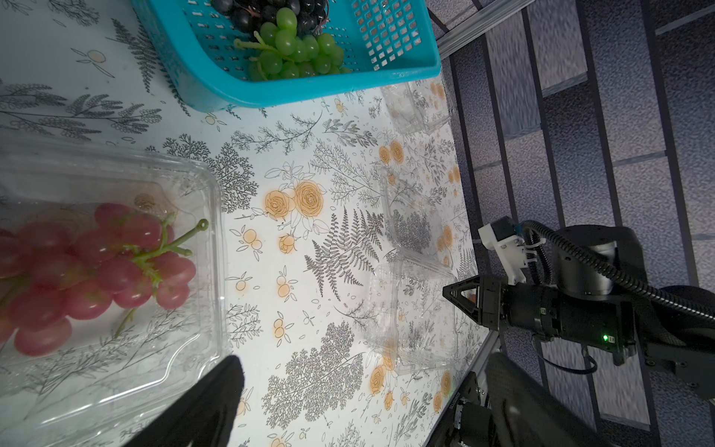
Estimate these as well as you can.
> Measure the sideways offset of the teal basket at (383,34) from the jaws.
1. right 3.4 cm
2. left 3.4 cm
1
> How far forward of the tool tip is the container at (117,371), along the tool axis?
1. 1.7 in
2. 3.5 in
1
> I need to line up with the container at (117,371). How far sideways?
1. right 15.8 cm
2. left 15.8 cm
2
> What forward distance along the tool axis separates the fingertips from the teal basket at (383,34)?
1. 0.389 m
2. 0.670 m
1
